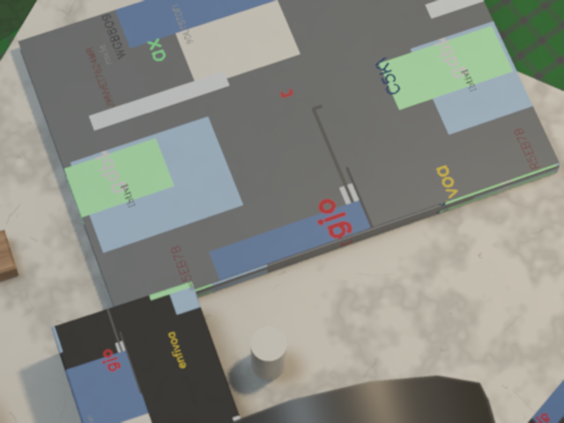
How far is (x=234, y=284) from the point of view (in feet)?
3.16

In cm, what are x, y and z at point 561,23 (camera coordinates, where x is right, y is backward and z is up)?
(14.8, -102.4, 10.0)

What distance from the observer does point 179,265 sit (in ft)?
3.14

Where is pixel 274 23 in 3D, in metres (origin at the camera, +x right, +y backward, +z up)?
(-0.004, -1.009, 0.098)

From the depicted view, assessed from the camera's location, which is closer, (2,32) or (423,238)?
(423,238)

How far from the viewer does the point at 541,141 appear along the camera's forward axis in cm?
98.5

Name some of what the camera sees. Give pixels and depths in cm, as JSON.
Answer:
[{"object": "book", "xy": [275, 129], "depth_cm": 98.6}]

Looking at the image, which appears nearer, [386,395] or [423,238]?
[386,395]

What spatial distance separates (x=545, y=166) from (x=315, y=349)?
0.15 metres

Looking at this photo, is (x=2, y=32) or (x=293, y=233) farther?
(x=2, y=32)

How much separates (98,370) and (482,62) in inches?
10.31

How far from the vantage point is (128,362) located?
2.975 ft

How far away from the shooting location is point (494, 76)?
3.277ft

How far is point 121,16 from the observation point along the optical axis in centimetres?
100.9

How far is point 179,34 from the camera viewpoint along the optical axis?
3.299ft

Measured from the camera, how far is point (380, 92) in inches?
39.15

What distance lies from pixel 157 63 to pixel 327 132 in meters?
0.10

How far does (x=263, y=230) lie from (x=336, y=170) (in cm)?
4.9
